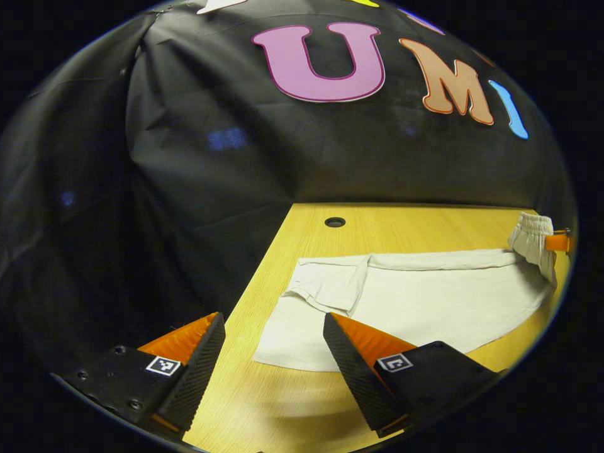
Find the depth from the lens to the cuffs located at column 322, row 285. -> Maybe 29.4 cm.
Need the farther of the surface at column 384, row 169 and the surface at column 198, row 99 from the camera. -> That would be the surface at column 384, row 169.
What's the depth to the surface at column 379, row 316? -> Its depth is about 22.1 cm.
